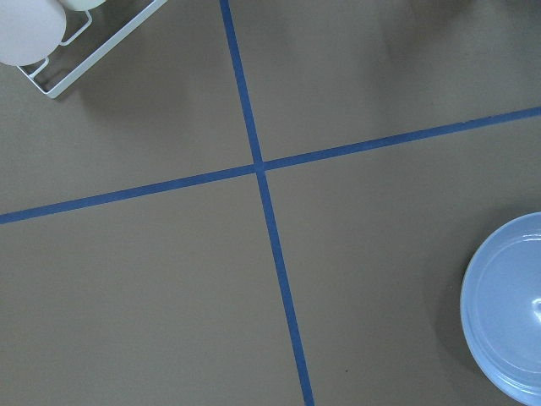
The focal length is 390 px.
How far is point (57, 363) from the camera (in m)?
0.399
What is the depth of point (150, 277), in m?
0.410
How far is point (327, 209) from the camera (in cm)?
42.3
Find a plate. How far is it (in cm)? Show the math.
Location: (500, 299)
Edge pixels: (500, 227), (500, 389)
Apparent size = 389 - 227 = 162 px
True size: about 16.3 cm
Depth = focal length * true size / apparent size = 390 * 16.3 / 162 = 39.2 cm
